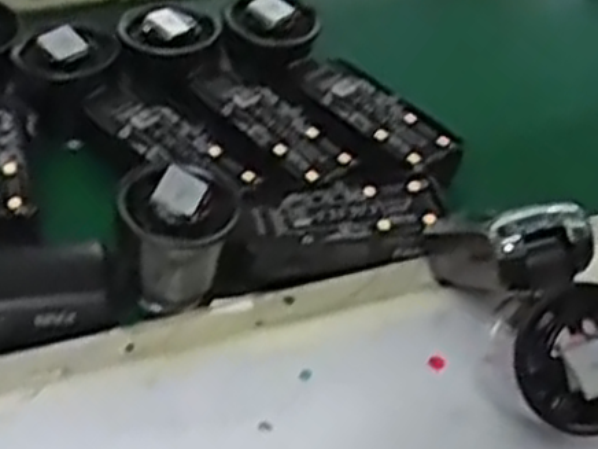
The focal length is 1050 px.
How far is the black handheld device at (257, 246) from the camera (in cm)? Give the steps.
Opposite edges: (128, 263), (430, 193)
Physical size ≈ 14.9 cm
Apparent size = √((430 − 128)² + (263 − 193)²) = 310 px
Depth = focal length × physical size / apparent size = 1050 × 14.9 / 310 = 50.5 cm
